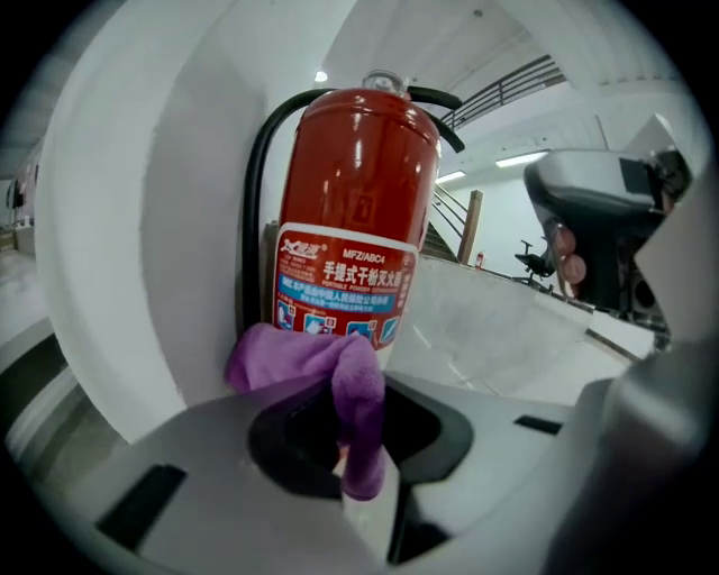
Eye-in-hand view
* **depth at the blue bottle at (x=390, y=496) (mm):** Not in frame.
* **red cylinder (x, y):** (x=353, y=213)
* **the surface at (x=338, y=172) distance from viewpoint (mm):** 95
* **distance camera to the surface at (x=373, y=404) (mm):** 80
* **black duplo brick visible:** No.
